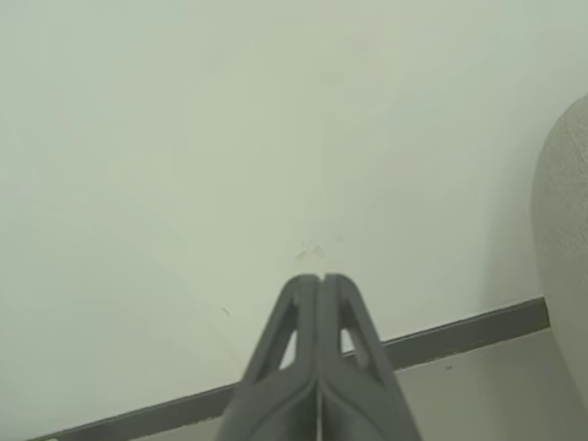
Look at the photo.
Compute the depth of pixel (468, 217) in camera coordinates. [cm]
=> About 62.2 centimetres.
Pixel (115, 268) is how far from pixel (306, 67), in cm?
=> About 32.4 centimetres.
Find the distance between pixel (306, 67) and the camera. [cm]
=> About 55.6 centimetres.
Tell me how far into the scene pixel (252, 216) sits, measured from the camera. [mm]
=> About 649 millimetres.
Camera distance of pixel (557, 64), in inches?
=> About 20.7 inches.
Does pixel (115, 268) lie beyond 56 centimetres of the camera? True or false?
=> True.
